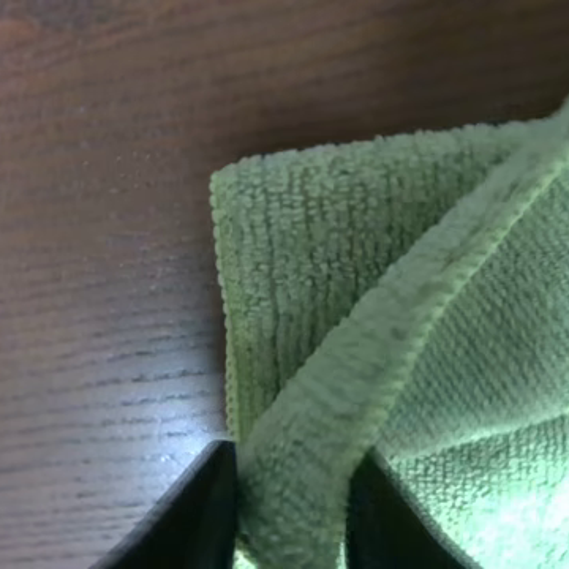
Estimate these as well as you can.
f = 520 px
range to the cloth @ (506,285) from gripper tips	5.5 cm
